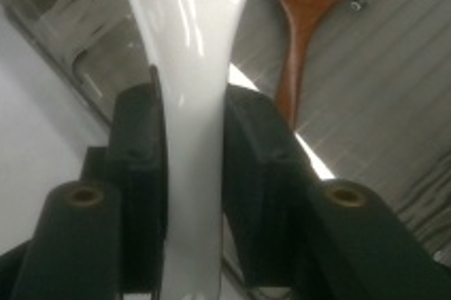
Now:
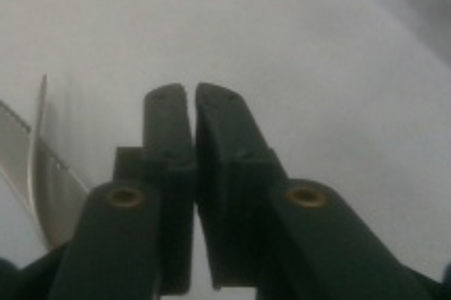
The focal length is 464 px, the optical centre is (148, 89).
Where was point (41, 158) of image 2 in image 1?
out of view
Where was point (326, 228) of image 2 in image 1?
on the gripper
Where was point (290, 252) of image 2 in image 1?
on the gripper
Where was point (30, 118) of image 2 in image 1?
out of view
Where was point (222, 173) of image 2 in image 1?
on the gripper
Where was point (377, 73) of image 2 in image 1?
out of view
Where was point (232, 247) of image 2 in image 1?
on the gripper
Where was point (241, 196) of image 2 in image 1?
on the gripper
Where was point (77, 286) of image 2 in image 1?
on the gripper
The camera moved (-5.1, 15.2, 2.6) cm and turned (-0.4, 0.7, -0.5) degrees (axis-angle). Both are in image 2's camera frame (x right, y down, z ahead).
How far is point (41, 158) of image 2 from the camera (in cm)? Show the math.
In image 1: out of view, so can't triangulate
Estimated depth ≈ 16.3 cm
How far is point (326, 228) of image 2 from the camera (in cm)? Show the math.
In image 1: it moves with the camera, so can't triangulate
Estimated depth ≈ 6.2 cm
